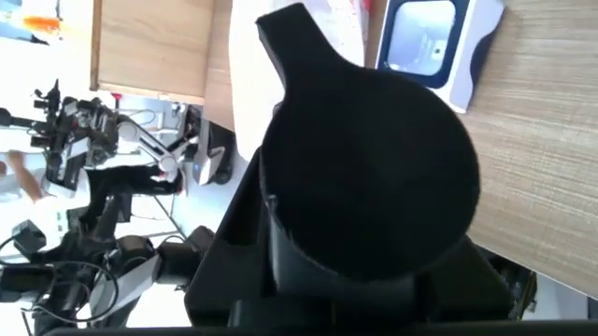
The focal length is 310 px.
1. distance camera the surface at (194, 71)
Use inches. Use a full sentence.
From the lens, the surface at (194, 71) is about 32.3 in away.
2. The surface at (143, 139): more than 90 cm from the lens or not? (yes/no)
Yes.
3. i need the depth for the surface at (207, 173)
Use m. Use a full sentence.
Along the camera's viewing axis, the surface at (207, 173) is 2.063 m out.
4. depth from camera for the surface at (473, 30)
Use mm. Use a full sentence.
In camera coordinates, the surface at (473, 30) has a depth of 268 mm.
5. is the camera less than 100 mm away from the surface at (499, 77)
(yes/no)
No.
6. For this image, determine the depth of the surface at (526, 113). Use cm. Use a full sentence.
The surface at (526, 113) appears at a camera distance of 28.6 cm.
